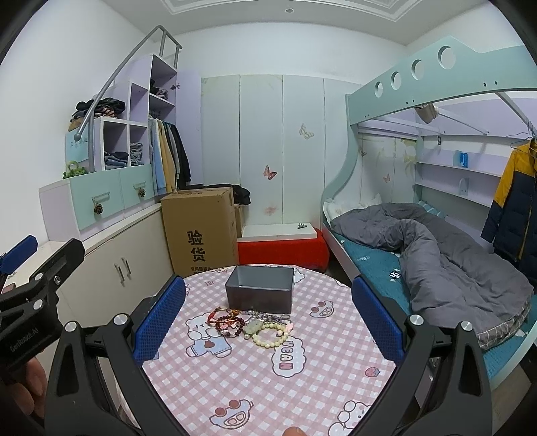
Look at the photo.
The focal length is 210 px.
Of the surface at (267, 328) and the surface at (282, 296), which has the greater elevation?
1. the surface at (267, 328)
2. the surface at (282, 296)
2. the surface at (282, 296)
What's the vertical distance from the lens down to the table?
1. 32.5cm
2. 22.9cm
1. 32.5cm
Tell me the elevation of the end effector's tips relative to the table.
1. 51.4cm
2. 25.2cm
2. 25.2cm
